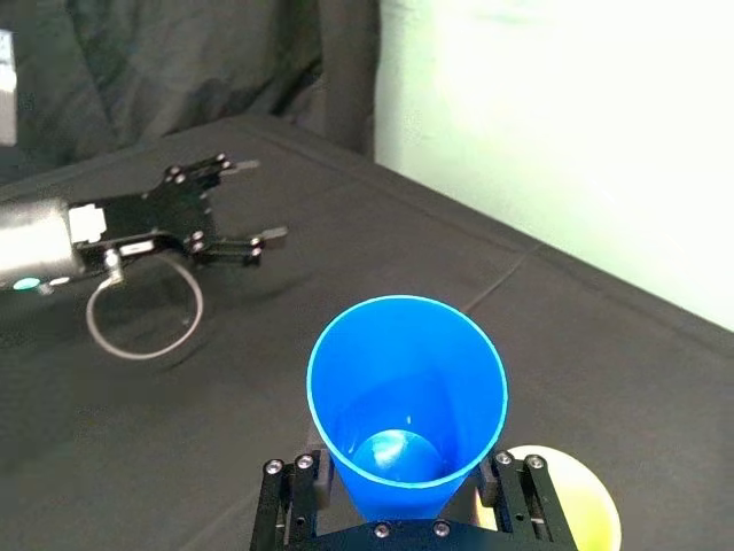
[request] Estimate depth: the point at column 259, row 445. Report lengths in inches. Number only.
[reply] 13.2
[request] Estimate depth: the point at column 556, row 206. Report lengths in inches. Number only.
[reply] 31.0
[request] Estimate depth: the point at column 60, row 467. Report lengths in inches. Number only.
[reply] 12.7
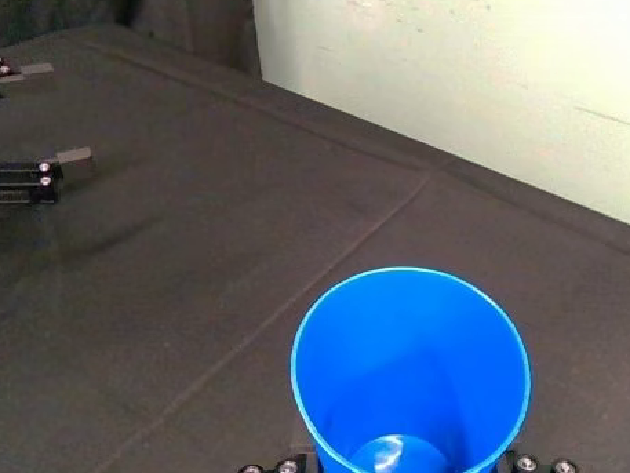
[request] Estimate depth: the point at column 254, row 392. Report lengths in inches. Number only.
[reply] 12.8
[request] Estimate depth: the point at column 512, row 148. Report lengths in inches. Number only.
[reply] 29.9
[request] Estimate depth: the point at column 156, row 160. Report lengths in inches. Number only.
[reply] 20.6
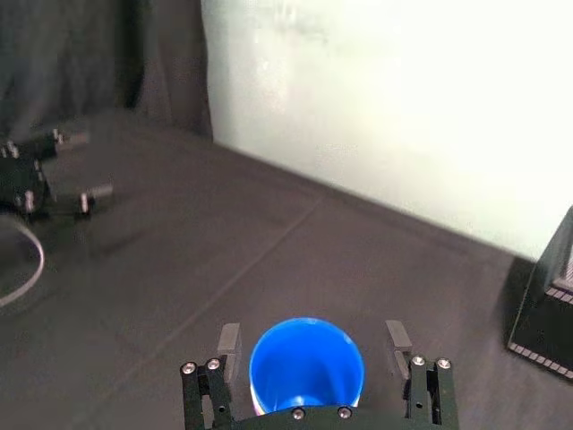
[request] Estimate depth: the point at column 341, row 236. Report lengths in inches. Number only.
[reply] 17.6
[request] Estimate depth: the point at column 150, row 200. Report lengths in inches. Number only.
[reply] 20.1
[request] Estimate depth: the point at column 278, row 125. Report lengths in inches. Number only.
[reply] 35.6
